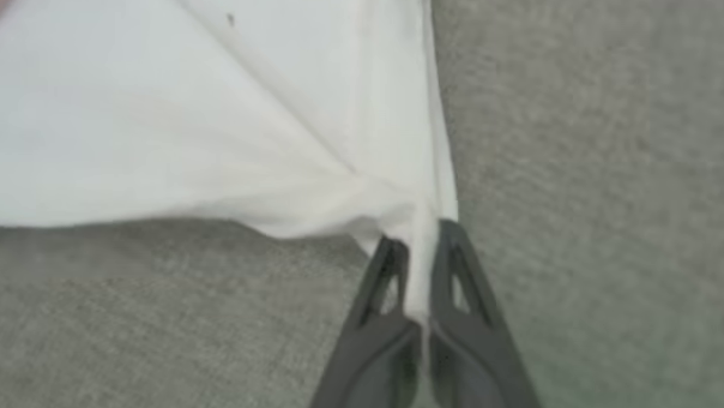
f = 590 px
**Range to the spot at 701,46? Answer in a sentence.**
The distance between the lens and the spot at 701,46 is 12.8 centimeters.

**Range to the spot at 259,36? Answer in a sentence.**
The distance between the lens and the spot at 259,36 is 13.4 centimeters.

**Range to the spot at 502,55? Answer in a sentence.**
The distance between the lens and the spot at 502,55 is 12.8 centimeters.

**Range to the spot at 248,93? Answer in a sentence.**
The distance between the lens and the spot at 248,93 is 13.2 centimeters.

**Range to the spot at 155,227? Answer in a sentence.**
The distance between the lens and the spot at 155,227 is 13.6 centimeters.

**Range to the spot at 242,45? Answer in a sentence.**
The distance between the lens and the spot at 242,45 is 13.4 centimeters.

